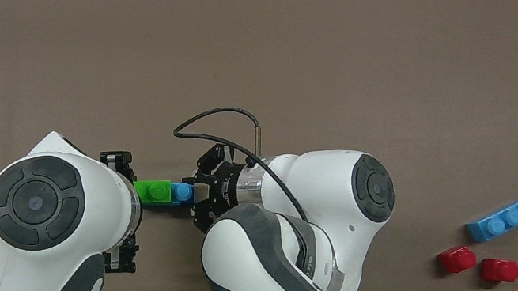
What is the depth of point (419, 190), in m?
0.855
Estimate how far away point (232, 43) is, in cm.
88.6
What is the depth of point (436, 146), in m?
0.871
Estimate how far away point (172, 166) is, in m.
0.862
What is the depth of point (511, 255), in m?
0.844
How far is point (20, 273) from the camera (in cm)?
39.5
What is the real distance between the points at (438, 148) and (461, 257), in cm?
18.1
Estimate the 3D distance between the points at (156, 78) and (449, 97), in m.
0.476
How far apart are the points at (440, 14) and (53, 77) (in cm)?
64.3
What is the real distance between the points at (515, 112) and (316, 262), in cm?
55.5
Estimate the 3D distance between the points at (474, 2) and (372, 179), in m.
0.535
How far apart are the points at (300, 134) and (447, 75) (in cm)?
25.9
